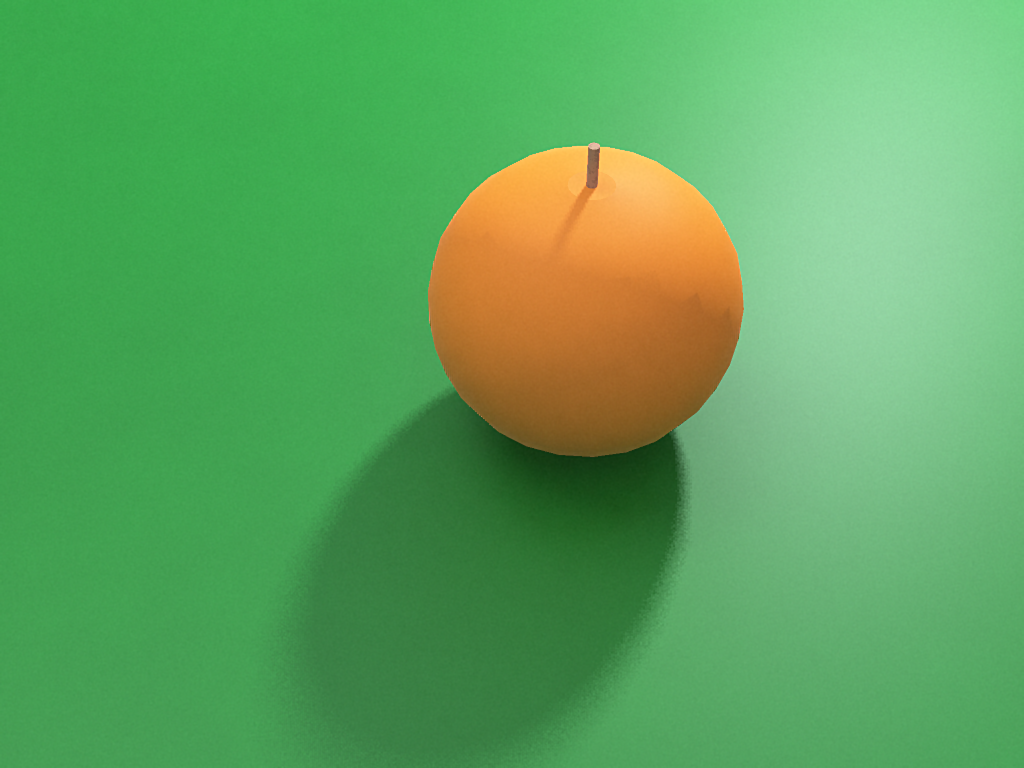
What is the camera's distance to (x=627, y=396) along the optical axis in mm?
293

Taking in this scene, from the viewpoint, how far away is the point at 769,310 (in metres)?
0.369

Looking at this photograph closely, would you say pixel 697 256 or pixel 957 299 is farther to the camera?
pixel 957 299

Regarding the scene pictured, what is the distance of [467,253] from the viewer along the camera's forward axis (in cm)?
29.8

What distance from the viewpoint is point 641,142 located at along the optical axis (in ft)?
1.389

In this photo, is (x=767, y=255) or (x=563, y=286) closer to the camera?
(x=563, y=286)

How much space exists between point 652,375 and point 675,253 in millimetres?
26

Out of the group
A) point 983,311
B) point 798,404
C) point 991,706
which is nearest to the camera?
point 991,706

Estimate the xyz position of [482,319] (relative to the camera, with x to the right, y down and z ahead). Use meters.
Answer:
(-0.006, -0.014, 0.294)

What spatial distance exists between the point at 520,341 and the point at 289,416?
78mm

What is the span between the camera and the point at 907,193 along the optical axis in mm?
406

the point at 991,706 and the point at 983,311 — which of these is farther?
the point at 983,311

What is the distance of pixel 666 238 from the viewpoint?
0.292m

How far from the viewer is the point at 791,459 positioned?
33.2cm

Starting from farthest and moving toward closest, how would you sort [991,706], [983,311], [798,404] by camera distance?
[983,311] → [798,404] → [991,706]

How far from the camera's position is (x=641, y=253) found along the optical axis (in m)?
0.288

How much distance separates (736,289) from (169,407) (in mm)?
142

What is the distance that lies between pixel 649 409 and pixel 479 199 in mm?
60

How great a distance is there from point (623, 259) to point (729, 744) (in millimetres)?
101

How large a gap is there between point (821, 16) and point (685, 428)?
8.10 inches

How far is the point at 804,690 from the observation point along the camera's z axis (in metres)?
0.286

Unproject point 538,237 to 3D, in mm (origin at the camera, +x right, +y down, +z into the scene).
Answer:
(6, -31, 290)

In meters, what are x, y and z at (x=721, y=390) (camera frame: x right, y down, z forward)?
(0.053, 0.002, 0.348)
